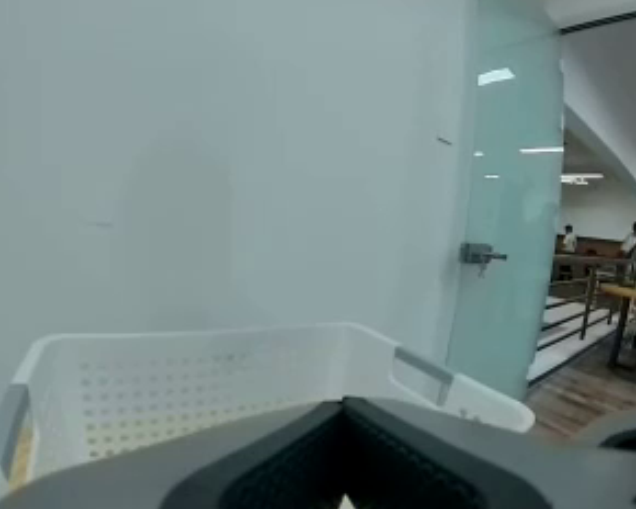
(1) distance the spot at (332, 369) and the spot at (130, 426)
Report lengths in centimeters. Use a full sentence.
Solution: Going straight from the spot at (332, 369) to the spot at (130, 426) covers 24.5 cm.
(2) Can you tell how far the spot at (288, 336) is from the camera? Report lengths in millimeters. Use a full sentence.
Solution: The camera sees the spot at (288, 336) at a depth of 382 mm.
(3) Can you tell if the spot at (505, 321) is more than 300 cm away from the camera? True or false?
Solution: false
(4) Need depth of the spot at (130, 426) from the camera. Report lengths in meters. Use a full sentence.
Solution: In camera coordinates, the spot at (130, 426) has a depth of 0.297 m.
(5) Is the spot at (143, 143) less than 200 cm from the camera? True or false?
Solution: true
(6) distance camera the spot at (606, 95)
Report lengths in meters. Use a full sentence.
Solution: The range from the camera to the spot at (606, 95) is 2.398 m.
